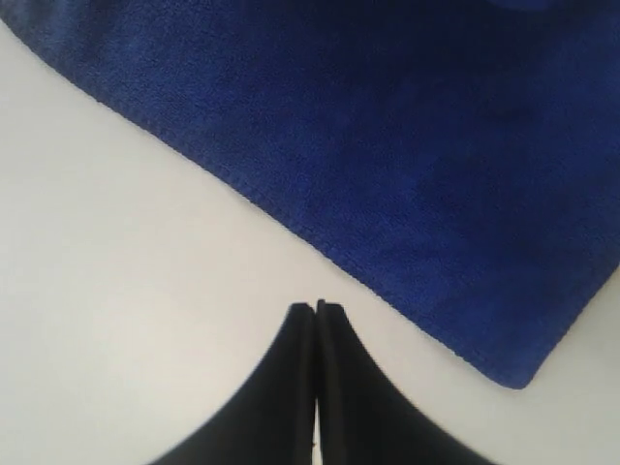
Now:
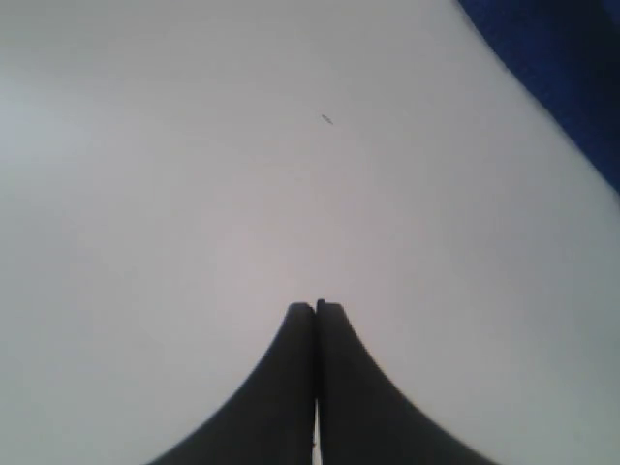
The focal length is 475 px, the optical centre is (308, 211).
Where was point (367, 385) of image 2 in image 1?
on the gripper
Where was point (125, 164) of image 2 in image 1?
out of view
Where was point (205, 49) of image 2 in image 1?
out of view
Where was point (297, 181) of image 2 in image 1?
out of view
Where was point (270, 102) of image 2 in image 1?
out of view
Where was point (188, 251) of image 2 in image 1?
out of view
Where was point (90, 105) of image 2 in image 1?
out of view
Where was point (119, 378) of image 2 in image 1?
out of view
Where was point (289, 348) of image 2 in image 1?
on the gripper
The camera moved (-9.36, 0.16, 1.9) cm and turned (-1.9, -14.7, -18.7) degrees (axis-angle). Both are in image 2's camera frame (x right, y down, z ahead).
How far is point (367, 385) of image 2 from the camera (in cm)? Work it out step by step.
Match in image 1: it moves with the camera, so can't triangulate
Depth by eye ~ 7.9 cm
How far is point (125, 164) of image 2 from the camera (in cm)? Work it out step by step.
Match in image 1: out of view, so can't triangulate
Depth by eye ~ 23.7 cm
